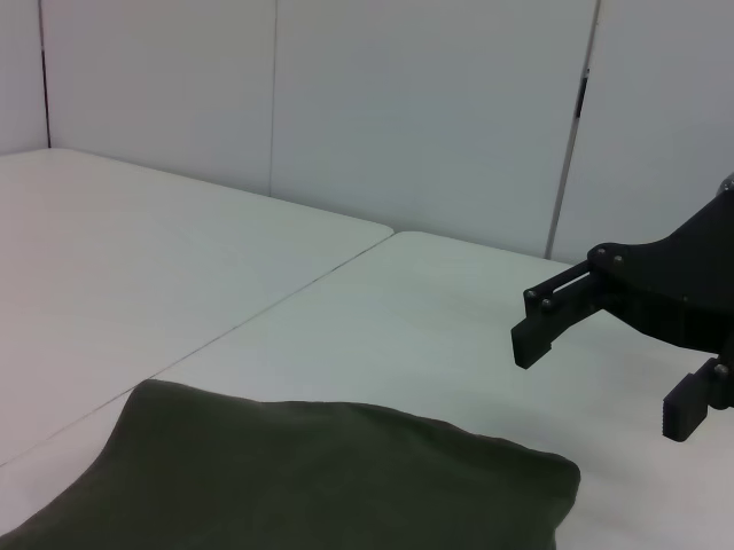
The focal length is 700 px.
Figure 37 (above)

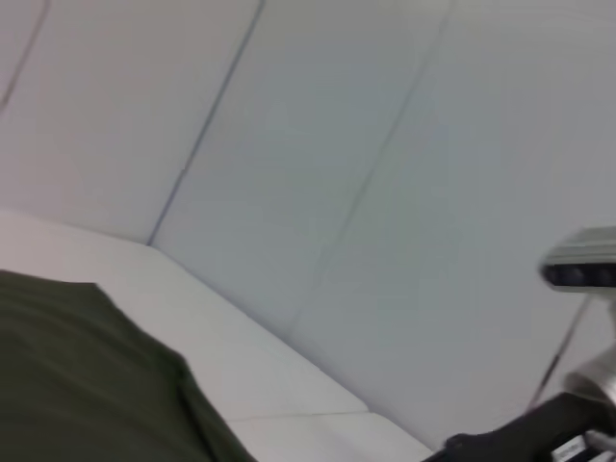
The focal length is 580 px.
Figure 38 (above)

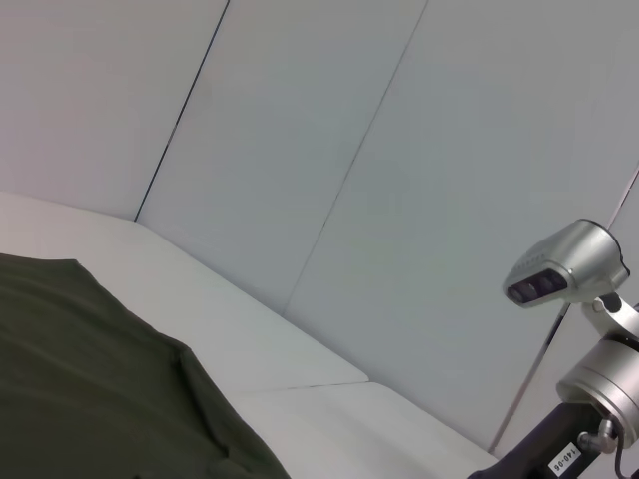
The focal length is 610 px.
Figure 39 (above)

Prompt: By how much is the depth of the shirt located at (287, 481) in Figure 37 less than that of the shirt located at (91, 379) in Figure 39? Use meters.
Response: 0.104 meters

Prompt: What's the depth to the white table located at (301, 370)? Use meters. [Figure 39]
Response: 0.755 meters

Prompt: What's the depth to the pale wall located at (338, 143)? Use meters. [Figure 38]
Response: 1.009 meters

